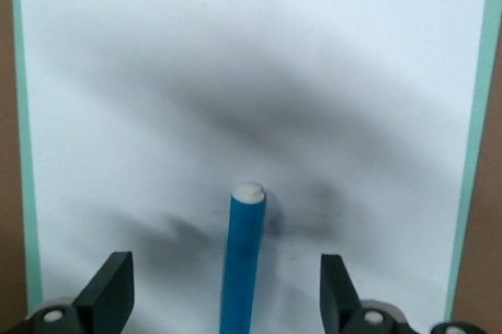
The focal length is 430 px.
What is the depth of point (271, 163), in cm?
20.4
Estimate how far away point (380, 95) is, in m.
0.195
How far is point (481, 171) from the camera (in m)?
0.200
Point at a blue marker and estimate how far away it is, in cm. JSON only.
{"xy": [247, 212], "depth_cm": 19.7}
